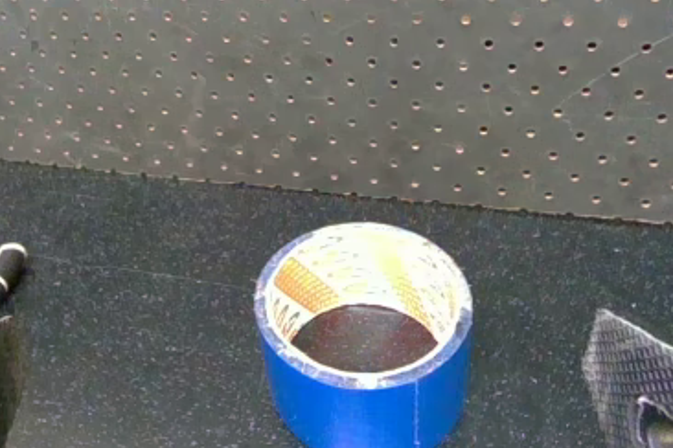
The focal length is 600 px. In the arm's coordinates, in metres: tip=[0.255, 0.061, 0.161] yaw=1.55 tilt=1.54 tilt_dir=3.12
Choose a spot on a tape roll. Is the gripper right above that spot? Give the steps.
Tape roll: at (365, 415)
Where the gripper would land: below the image
Error right in the image ≈ 0.010 m
Error up in the image ≈ 0.071 m
Image right, in the arm's axes = (cos(yaw), sin(yaw)) = (cos(1.55), sin(1.55)) = (0.021, 1.000)
Image up, in the arm's axes = (-sin(yaw), cos(yaw)) = (-1.000, 0.021)
Move = error right × image right + error up × image up = 0.010 × (0.021, 1.000) + 0.071 × (-1.000, 0.021) = (-0.071, 0.011) m
Goal = tip + move = (0.255, 0.061) + (-0.071, 0.011) = (0.184, 0.072) m
Distance to move = √((-0.071)² + 0.011²) = 0.072 m
Lined up (within 0.02 m)? 0.072 ≥ 0.02, so no
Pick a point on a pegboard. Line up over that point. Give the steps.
Pegboard: at (543, 13)
Where the gripper would land: below the image
Error right in the image ≈ 0.120 m
Error up in the image ≈ 0.241 m
Image right, in the arm's axes = (cos(yaw), sin(yaw)) = (cos(1.55), sin(1.55)) = (0.021, 1.000)
Image up, in the arm's axes = (-sin(yaw), cos(yaw)) = (-1.000, 0.021)
Move = error right × image right + error up × image up = 0.120 × (0.021, 1.000) + 0.241 × (-1.000, 0.021) = (-0.238, 0.125) m
Goal = tip + move = (0.255, 0.061) + (-0.238, 0.125) = (0.017, 0.186) m
Distance to move = √((-0.238)² + 0.125²) = 0.269 m
Lined up before the move (within 0.02 m)? 0.269 ≥ 0.02, so no
